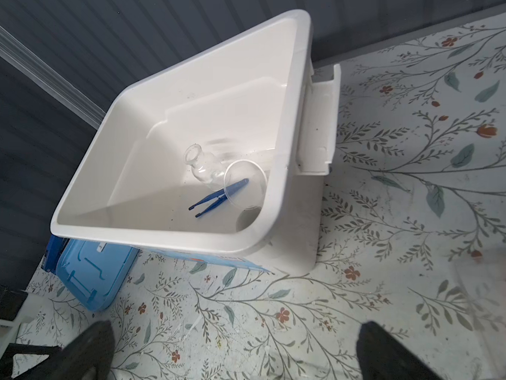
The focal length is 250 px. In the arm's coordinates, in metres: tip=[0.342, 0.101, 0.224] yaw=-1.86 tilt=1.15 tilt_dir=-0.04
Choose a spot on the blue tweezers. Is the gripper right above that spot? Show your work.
Blue tweezers: at (221, 198)
Going straight down, the gripper lands at: (340, 363)
Offset right in the picture ≈ -0.138 m
Offset up in the picture ≈ 0.223 m
Picture right, in the arm's axes = (cos(yaw), sin(yaw)) = (cos(-1.86), sin(-1.86)) = (-0.285, -0.958)
Picture up, in the arm's axes = (-sin(yaw), cos(yaw)) = (0.958, -0.285)
Move = offset right × picture right + offset up × picture up = -0.138 × (-0.285, -0.958) + 0.223 × (0.958, -0.285) = (0.253, 0.069) m
Goal = tip + move = (0.342, 0.101) + (0.253, 0.069) = (0.595, 0.170) m
Length of the move = √(0.253² + 0.069²) = 0.262 m
Lined up (within 0.02 m)? 0.262 ≥ 0.02, so no
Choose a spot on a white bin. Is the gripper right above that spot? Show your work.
White bin: at (180, 108)
Going straight down, the gripper lands at: (340, 363)
Offset right in the picture ≈ -0.144 m
Offset up in the picture ≈ 0.319 m
Picture right, in the arm's axes = (cos(yaw), sin(yaw)) = (cos(-1.86), sin(-1.86)) = (-0.285, -0.958)
Picture up, in the arm's axes = (-sin(yaw), cos(yaw)) = (0.958, -0.285)
Move = offset right × picture right + offset up × picture up = -0.144 × (-0.285, -0.958) + 0.319 × (0.958, -0.285) = (0.347, 0.047) m
Goal = tip + move = (0.342, 0.101) + (0.347, 0.047) = (0.689, 0.148) m
Length of the move = √(0.347² + 0.047²) = 0.350 m
Lined up (within 0.02 m)? 0.350 ≥ 0.02, so no
